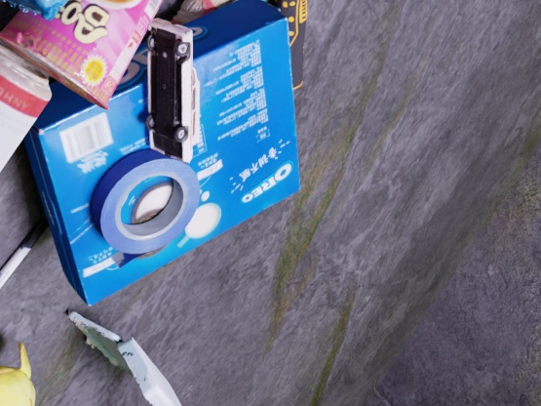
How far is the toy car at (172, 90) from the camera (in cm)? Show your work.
Opposite edges: (174, 24), (171, 157)
Real size ≈ 10.2 cm
Apparent size = √((174 - 171)² + (157 - 24)²) = 133 px
Focal length ≈ 890 px
Distance = focal length · real size / apparent size = 890 · 10.2 / 133 = 68.3 cm
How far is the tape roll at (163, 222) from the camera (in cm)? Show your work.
Opposite edges: (103, 238), (189, 164)
Real size ≈ 9.2 cm
Apparent size = √((189 - 103)² + (238 - 164)²) = 113 px
Distance = focal length · real size / apparent size = 890 · 9.2 / 113 = 72.5 cm
